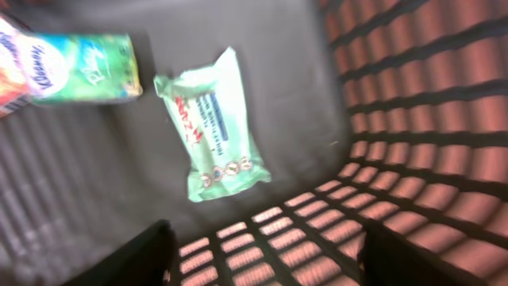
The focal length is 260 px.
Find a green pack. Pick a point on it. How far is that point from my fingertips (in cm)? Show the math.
Where the fingertips would meet: at (252, 235), depth ≈ 9.5 cm
Green pack: at (216, 128), depth ≈ 24.9 cm
Ahead = object depth - fingertip depth = 24.9 - 9.5 = 15.4 cm
Right of the fingertips ≈ -3.7 cm
Down from the fingertips ≈ -4.9 cm
Total distance = √(ahead² + right² + down²) = √(15.4² + (-3.7)² + (-4.9)²) = 16.6 cm
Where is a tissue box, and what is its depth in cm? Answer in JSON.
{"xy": [75, 67], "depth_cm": 18.7}
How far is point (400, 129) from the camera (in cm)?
22.7
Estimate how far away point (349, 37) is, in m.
0.242
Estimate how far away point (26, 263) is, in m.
0.221
